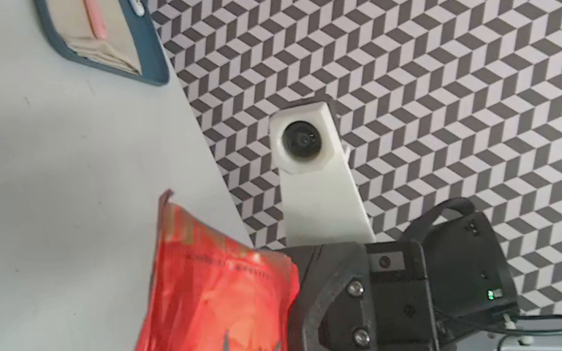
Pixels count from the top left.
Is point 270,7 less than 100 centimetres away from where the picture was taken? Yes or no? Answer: Yes
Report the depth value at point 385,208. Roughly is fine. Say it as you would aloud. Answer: Seventy-eight centimetres
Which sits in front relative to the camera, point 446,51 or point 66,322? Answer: Point 66,322
